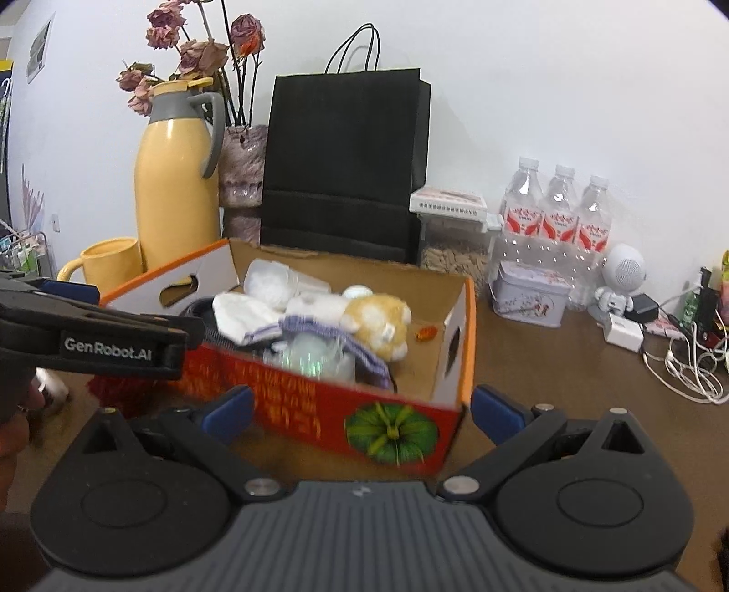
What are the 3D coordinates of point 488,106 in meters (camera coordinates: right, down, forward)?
(0.202, -0.322, 0.458)

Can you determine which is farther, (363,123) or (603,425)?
(363,123)

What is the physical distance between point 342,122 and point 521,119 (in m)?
0.289

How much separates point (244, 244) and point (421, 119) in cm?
30.3

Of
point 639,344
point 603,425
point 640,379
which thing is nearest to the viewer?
point 603,425

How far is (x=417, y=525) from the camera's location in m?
0.046

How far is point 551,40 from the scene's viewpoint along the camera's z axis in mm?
367

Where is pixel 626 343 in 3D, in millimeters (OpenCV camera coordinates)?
(373, 55, 376)

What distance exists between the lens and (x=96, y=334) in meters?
0.088

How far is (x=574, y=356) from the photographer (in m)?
0.363

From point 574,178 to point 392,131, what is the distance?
1.004ft

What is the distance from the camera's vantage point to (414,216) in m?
0.467

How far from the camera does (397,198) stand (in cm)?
45.7

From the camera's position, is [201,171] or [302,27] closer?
[201,171]

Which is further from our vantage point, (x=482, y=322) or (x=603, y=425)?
(x=482, y=322)

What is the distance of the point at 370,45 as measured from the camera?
46.0 cm

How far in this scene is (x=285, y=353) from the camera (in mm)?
234

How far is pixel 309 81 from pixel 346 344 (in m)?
0.435

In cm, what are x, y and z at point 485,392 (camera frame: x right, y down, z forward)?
(4.6, 3.4, 12.1)

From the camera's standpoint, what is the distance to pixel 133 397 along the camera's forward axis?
0.228 meters

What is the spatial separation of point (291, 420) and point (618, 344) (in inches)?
17.51

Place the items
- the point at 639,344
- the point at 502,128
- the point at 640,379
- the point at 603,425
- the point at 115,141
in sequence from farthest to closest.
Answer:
the point at 115,141 > the point at 502,128 > the point at 639,344 > the point at 640,379 > the point at 603,425

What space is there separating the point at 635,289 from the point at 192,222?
699 millimetres
